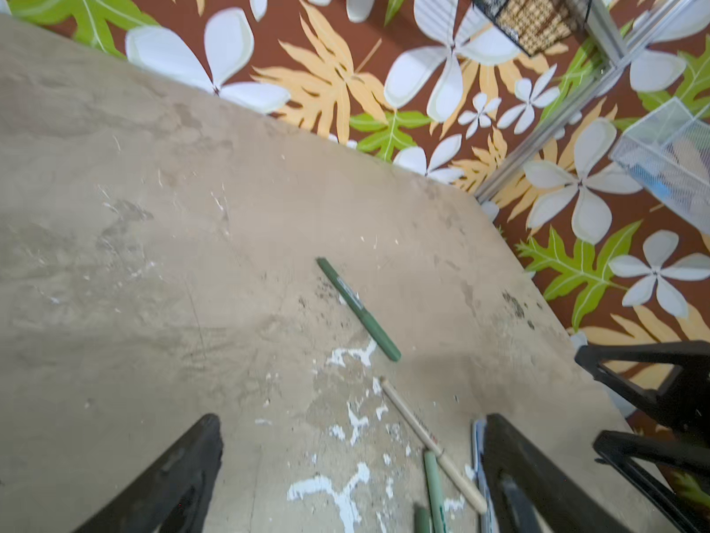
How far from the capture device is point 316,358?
28.2 centimetres

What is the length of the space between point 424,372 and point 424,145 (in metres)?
0.517

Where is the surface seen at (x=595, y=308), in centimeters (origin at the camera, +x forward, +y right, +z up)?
(65.6, 52.4, -8.4)

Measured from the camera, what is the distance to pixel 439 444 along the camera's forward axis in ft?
0.990

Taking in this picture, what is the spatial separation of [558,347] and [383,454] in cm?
46.8

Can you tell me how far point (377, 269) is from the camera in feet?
1.345

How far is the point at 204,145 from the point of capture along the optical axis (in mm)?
366

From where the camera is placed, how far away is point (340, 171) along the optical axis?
509 mm

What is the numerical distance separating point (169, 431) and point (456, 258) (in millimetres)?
489

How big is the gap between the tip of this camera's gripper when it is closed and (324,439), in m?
0.172

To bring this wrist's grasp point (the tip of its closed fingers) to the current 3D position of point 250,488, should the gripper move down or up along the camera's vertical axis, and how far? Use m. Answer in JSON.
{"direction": "down", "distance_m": 0.089}

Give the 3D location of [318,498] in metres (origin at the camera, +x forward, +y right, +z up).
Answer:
(0.219, -0.027, -0.158)

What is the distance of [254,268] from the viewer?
0.303 metres

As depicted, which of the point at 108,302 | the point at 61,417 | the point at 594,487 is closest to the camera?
the point at 61,417

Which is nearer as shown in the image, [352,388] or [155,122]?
[352,388]

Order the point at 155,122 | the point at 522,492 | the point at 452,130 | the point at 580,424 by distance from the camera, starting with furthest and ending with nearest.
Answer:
the point at 452,130, the point at 580,424, the point at 155,122, the point at 522,492

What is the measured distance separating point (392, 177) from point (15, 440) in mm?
582

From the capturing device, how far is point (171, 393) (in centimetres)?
20.7

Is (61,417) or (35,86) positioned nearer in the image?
(61,417)

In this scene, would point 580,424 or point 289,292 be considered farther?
point 580,424

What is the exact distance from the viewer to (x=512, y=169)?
810 mm

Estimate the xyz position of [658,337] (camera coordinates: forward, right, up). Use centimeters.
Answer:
(57.3, 57.6, -12.6)

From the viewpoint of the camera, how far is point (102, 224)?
0.808 ft

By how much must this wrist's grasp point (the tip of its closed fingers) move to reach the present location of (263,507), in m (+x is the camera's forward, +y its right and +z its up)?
(0.104, -0.059, -0.099)

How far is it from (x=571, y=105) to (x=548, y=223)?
261 millimetres

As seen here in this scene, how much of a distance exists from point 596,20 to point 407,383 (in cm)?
69.6

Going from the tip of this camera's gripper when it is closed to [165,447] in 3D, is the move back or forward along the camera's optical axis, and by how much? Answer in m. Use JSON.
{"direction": "forward", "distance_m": 0.095}
